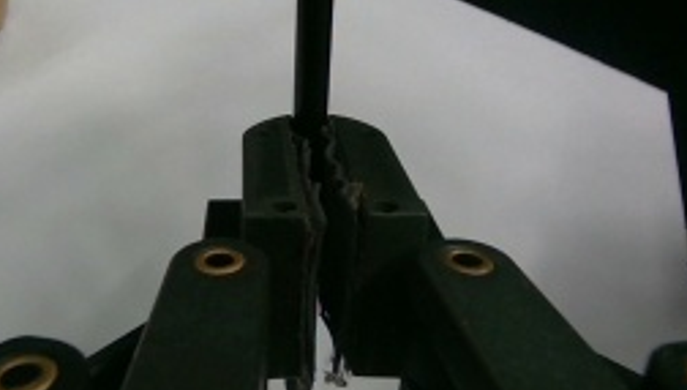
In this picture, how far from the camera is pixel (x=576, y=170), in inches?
Approx. 13.7 inches

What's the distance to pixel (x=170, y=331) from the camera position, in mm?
Approx. 61 millimeters

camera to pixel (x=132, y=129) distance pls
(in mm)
Approx. 248 millimeters

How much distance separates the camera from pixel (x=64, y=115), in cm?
Approx. 23.9 centimeters

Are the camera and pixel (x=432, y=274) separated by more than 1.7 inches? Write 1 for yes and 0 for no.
1

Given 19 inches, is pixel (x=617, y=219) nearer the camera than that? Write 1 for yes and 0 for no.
1

